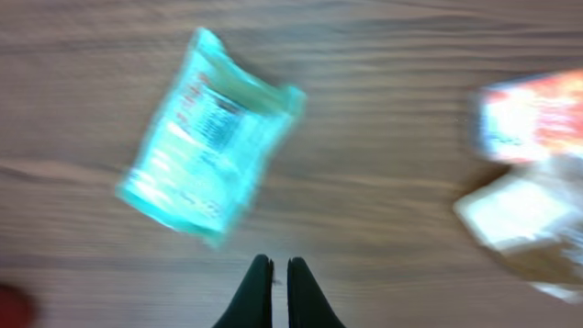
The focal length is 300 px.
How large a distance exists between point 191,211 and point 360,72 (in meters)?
0.150

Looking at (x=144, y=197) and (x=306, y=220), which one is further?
(x=306, y=220)

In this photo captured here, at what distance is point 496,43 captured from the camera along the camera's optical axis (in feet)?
0.711

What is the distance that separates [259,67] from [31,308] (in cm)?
24.6

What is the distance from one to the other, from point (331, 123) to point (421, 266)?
0.146m

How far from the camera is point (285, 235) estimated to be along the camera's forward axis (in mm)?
231

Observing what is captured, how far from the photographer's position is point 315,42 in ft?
0.661

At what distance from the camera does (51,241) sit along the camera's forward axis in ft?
0.691

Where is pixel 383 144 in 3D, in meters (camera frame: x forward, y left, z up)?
(0.224, -0.069, 0.014)

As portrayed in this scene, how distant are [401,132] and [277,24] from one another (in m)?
0.118

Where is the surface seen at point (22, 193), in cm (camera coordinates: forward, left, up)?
(20.1, 18.5, -2.0)

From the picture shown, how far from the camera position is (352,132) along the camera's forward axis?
0.219 metres

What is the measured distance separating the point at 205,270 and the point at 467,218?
20.3 cm

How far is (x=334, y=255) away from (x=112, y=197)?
172mm

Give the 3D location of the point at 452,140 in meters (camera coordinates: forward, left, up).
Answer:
(0.230, -0.124, 0.018)

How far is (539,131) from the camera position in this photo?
0.686 feet

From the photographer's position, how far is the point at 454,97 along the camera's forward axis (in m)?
0.222

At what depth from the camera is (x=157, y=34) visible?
189 mm

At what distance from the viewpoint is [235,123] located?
0.607 ft

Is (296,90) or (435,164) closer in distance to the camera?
(296,90)

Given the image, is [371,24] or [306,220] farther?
[306,220]
